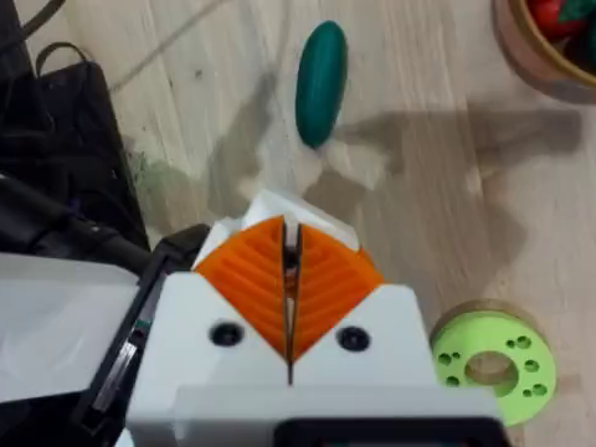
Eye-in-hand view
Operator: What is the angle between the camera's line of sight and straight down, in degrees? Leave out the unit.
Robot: 17
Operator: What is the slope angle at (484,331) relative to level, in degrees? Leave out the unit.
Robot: 4
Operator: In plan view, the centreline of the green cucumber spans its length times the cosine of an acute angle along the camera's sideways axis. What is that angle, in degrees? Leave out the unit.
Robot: 82
